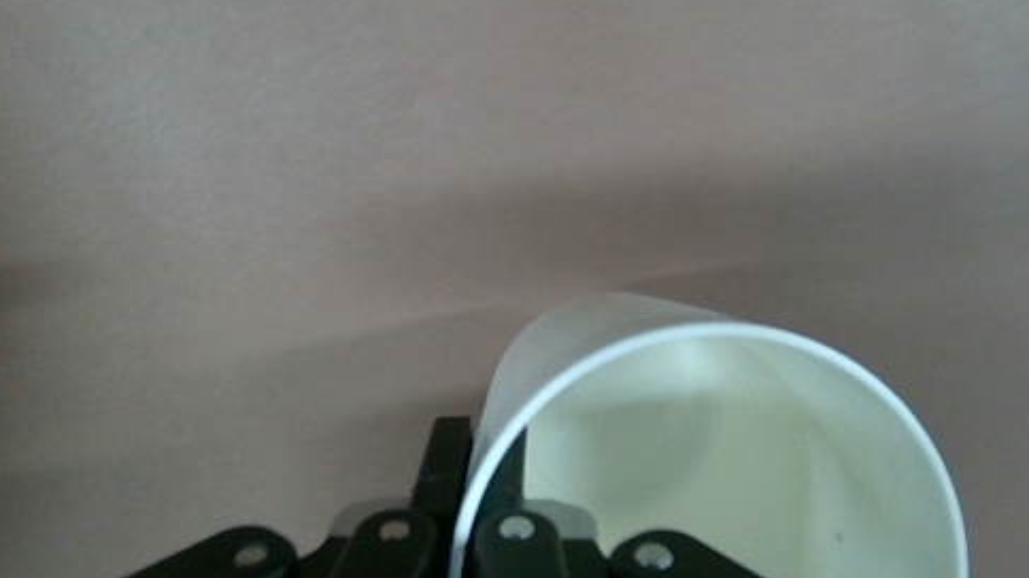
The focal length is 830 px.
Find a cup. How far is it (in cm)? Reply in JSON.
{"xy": [670, 415], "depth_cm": 20.3}
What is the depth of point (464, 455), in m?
0.15
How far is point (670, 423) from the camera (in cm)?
20.4
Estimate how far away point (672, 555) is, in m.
0.11
